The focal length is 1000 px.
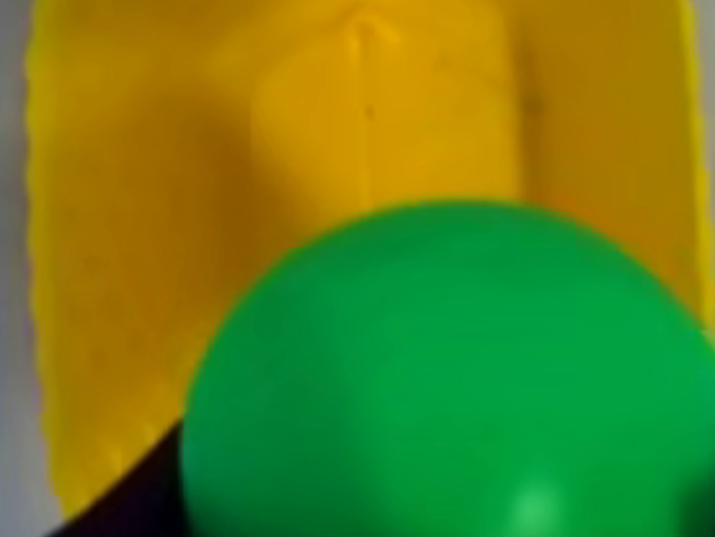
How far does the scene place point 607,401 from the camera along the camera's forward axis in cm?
10.0

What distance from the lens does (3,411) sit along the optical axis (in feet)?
1.284

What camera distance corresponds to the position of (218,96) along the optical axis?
0.364 m

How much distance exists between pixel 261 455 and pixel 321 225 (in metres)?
0.276

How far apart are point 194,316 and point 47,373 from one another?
89mm

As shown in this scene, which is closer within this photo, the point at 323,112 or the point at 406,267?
the point at 406,267

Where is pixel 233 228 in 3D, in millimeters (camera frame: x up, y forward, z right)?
(15, 377, -47)

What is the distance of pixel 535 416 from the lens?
9.8cm

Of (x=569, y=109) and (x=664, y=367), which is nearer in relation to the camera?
(x=664, y=367)

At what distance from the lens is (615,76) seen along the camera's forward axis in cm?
31.4

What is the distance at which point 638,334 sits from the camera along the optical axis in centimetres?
10.6

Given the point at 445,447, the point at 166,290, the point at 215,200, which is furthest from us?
the point at 215,200

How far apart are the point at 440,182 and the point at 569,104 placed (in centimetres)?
5.7

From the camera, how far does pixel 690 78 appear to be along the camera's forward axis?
263 mm

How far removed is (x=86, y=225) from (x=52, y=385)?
0.050 meters

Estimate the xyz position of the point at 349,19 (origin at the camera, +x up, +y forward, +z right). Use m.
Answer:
(0.094, 0.370, -0.004)

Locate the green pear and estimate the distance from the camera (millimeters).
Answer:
(458, 375), 99 millimeters

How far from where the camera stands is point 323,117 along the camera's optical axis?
374mm
